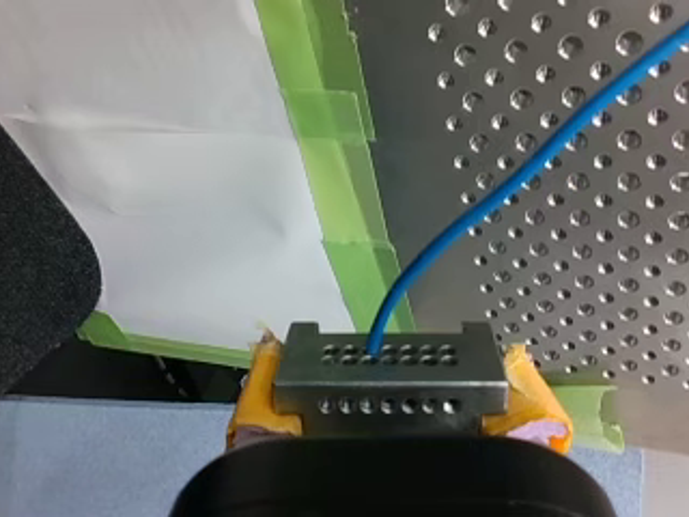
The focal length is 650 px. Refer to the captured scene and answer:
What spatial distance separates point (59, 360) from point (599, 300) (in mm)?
667

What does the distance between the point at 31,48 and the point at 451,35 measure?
0.836ft

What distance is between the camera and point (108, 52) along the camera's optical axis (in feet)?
1.146

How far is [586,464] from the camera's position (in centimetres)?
43.6

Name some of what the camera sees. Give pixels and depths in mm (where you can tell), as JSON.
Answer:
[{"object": "blue cable", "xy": [522, 179]}, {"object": "desk", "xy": [672, 268], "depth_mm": 287}]

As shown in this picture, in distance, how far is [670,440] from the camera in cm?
37.3

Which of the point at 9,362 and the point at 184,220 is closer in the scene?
the point at 184,220

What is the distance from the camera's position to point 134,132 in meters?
0.386

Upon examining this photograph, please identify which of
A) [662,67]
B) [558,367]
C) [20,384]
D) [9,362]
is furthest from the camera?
[20,384]

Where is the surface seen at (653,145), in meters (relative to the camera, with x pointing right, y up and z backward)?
(0.121, 0.044, -0.251)

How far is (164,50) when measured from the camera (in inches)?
12.88

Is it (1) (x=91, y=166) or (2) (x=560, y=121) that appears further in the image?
(1) (x=91, y=166)

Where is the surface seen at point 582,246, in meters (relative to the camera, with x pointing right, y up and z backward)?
(0.113, 0.006, -0.304)

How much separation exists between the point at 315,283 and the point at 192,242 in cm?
9.1

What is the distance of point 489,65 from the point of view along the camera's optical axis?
256mm

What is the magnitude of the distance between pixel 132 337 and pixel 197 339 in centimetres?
7.7

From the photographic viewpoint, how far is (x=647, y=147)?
25.3 centimetres

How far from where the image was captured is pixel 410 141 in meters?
0.296
